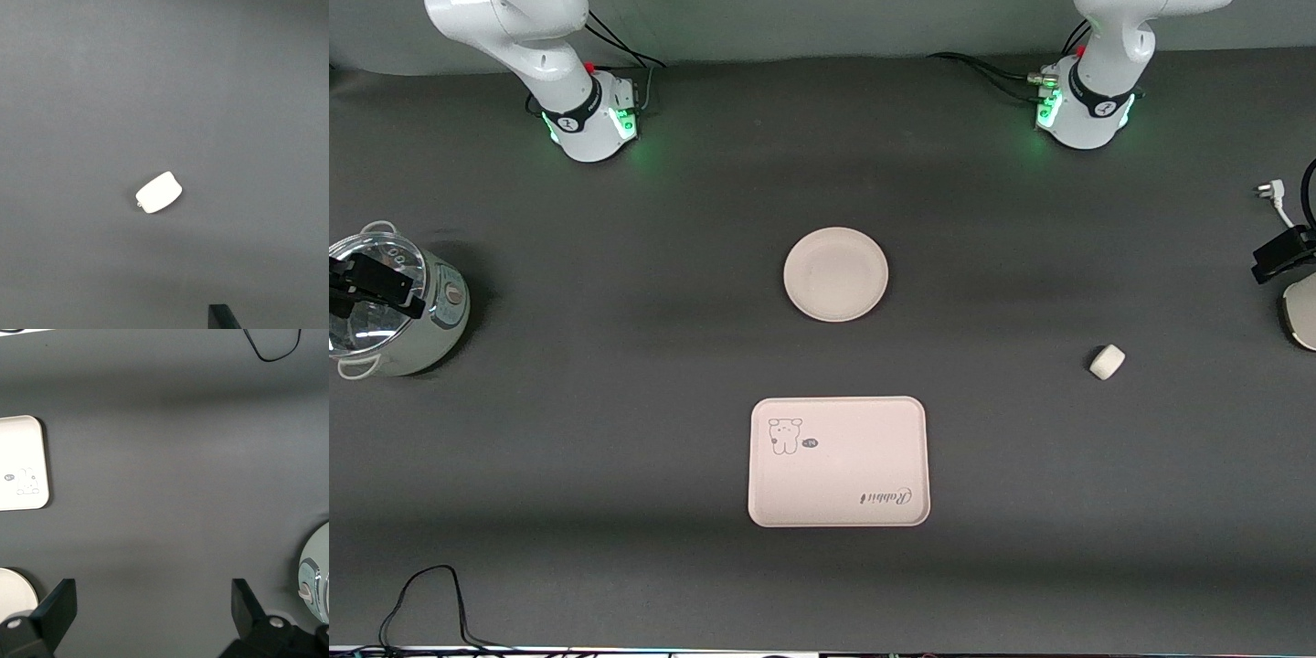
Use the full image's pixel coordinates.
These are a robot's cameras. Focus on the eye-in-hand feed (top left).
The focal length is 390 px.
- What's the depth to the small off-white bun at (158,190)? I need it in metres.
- 0.555 metres
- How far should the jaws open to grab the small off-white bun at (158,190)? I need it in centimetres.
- 4.3 centimetres
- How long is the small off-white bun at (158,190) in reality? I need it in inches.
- 2.6 inches
